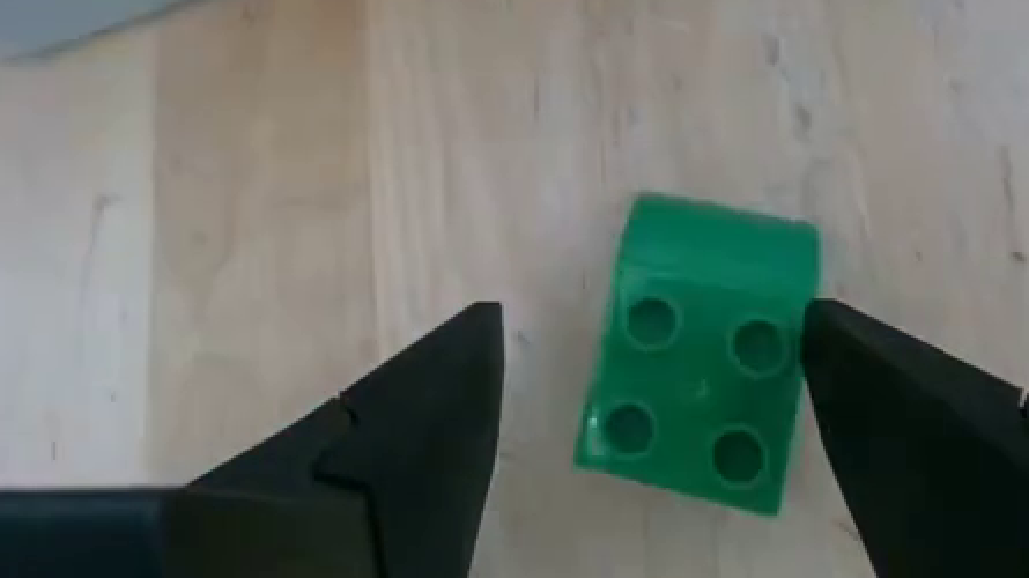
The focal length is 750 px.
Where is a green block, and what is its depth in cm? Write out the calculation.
Position in the image: (694, 387)
Edge pixels: (676, 489), (732, 210)
Apparent size = √((732 − 676)² + (489 − 210)²) = 285 px
Physical size ≈ 4.5 cm
Distance = focal length × physical size / apparent size = 750 × 4.5 / 285 = 11.8 cm
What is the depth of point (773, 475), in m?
0.11
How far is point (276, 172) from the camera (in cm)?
15.3
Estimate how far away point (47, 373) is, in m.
0.15
